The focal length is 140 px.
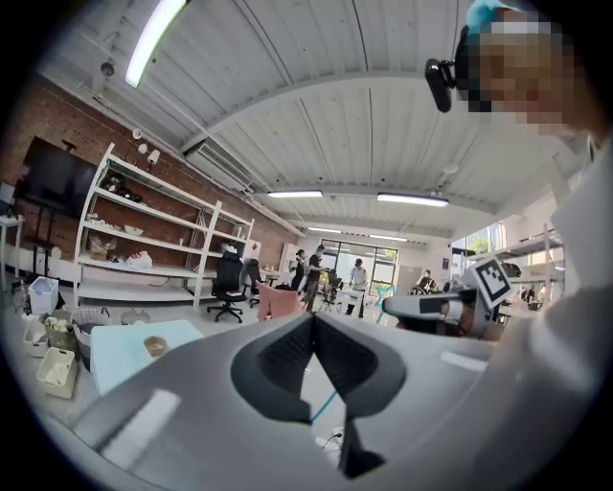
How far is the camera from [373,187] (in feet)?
7.77

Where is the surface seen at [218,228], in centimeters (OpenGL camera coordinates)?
(-207.8, 37.4, -307.7)

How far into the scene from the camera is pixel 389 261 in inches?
174.58

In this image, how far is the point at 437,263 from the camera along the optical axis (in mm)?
3995

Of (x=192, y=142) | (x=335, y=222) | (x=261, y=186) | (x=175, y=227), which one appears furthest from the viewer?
(x=335, y=222)

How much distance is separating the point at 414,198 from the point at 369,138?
1.09 meters

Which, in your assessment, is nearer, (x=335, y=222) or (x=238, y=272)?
(x=238, y=272)

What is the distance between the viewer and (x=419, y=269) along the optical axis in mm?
4249

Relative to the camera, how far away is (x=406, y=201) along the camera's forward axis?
6.406 feet

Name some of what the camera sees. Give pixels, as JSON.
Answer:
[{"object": "table", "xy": [116, 357]}]

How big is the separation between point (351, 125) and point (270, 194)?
78.02 inches

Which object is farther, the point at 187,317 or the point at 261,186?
the point at 261,186

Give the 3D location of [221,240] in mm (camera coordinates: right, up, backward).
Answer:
(-2013, 104, -3107)

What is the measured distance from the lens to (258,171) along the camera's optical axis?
2.67 m

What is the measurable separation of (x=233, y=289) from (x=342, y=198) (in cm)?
297.0

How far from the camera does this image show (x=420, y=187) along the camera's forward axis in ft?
6.54

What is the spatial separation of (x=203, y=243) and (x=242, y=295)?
1.55 m

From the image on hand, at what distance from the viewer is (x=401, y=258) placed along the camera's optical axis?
4444 mm
